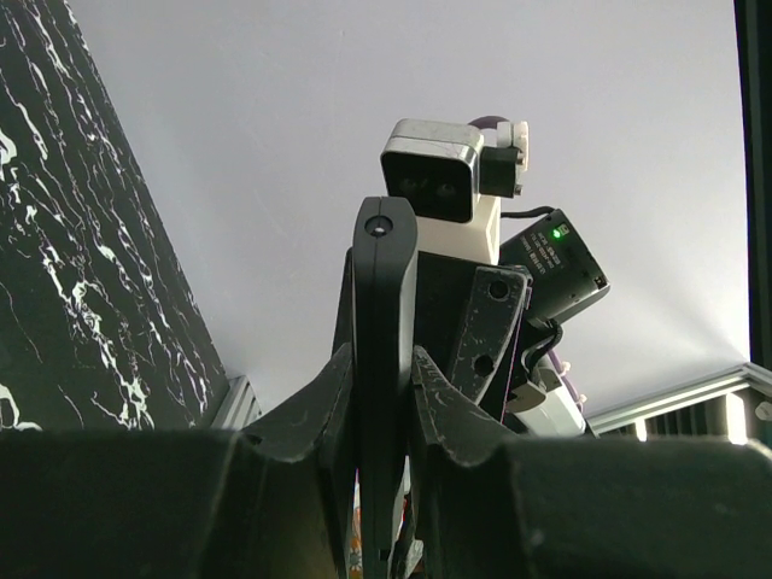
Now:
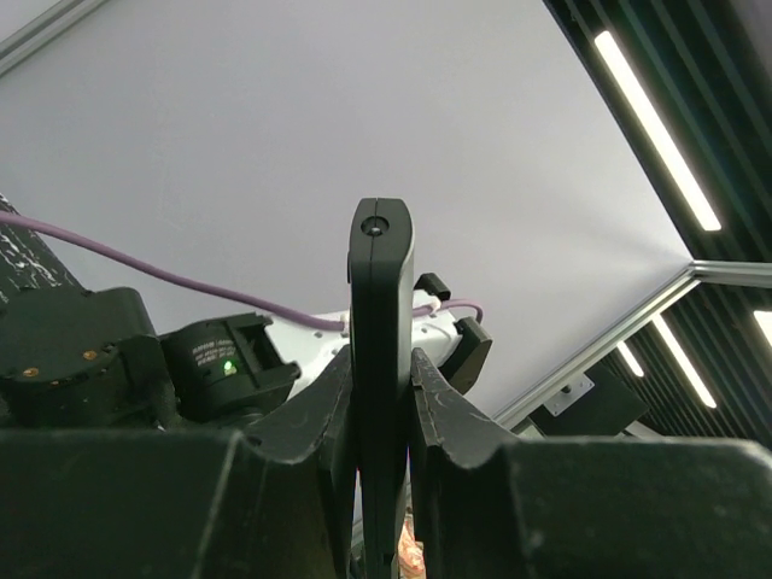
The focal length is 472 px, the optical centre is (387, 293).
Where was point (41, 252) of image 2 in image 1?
[108, 126]
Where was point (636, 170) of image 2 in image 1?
[738, 257]
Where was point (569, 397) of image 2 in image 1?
hidden
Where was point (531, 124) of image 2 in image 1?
[661, 173]
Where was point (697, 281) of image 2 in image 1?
[746, 385]
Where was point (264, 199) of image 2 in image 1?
[361, 149]
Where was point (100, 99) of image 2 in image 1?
out of view
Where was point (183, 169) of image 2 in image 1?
[287, 84]
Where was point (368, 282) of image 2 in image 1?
moved
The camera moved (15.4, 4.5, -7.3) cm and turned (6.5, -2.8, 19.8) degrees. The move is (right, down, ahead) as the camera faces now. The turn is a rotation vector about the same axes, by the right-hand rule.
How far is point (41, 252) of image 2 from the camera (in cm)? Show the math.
Match in image 1: (108, 126)
Lens distortion: small
Without the rotation = (108, 126) rotated by (-6.5, 2.8, -19.8) degrees = (115, 281)
Shift in x = 115 - 41 = 74 px
Pixels from centre = 115 - 387 = -272 px
Depth = (focal length * move right - pixels from centre * move ahead) / shift = (472 * 15.4 - (-272) * (-7.3)) / 74 = (7268.8 - 1985.6) / 74 = 5283.2 / 74 = 71.4 cm
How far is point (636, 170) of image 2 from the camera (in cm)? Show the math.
Match in image 1: (738, 257)
Lens distortion: small
Without the rotation = (738, 257) rotated by (-6.5, 2.8, -19.8) degrees = (743, 186)
Shift in x = 743 - 636 = 107 px
Pixels from centre = 743 - 387 = 356 px
Depth = (focal length * move right - pixels from centre * move ahead) / shift = (472 * 15.4 - 356 * (-7.3)) / 107 = (7268.8 - (-2598.8)) / 107 = 9867.6 / 107 = 92.2 cm
